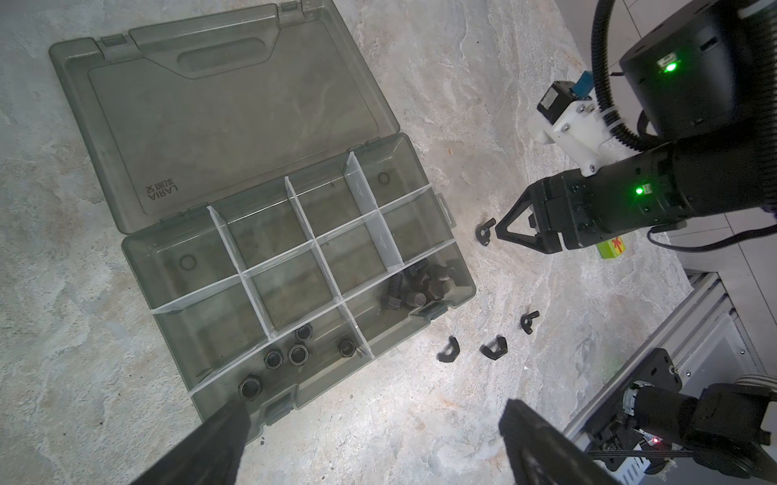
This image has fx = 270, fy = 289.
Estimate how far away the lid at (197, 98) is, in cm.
28.9
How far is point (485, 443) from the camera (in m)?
0.348
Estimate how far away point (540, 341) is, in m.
0.390
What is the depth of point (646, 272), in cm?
46.9
